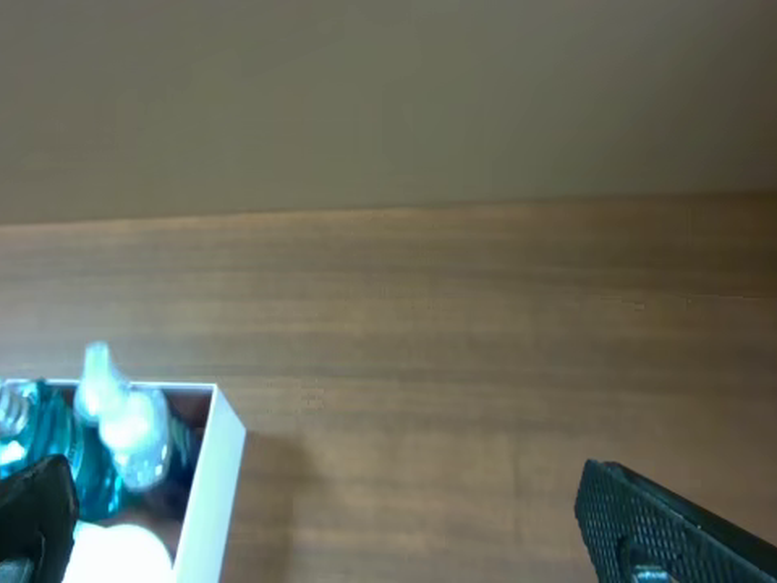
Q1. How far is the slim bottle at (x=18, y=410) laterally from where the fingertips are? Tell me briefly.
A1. I'd say 8.6 inches left.

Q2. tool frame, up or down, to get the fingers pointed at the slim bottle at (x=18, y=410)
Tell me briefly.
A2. Move down.

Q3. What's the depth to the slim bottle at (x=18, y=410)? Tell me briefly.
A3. The slim bottle at (x=18, y=410) sits about 13.8 inches away.

